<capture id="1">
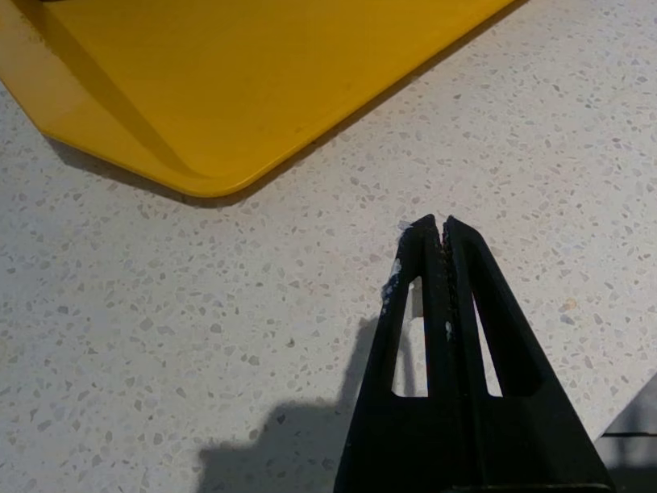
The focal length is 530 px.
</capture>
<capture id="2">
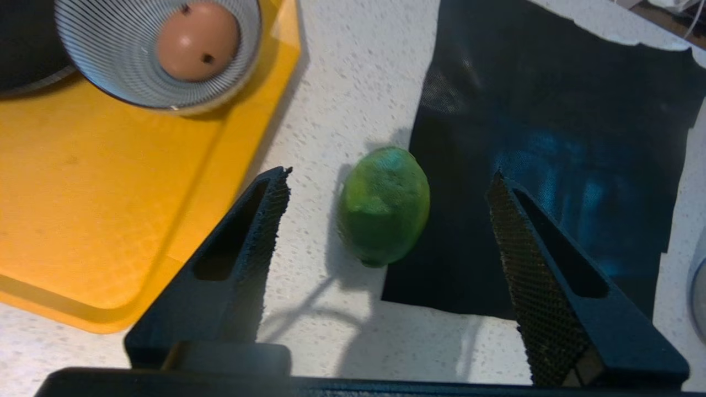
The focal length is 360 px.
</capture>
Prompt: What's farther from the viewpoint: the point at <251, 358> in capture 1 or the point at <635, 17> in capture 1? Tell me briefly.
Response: It's the point at <635, 17> in capture 1.

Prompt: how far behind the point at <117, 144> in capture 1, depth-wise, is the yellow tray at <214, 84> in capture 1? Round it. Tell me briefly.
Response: It's 0.04 metres deeper.

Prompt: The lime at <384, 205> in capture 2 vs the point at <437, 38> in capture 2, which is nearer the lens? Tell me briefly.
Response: The lime at <384, 205> in capture 2 sits closer.

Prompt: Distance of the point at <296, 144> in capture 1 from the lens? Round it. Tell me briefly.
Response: Roughly 0.24 metres.

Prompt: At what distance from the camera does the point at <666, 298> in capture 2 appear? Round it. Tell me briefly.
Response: About 0.29 metres from the camera.

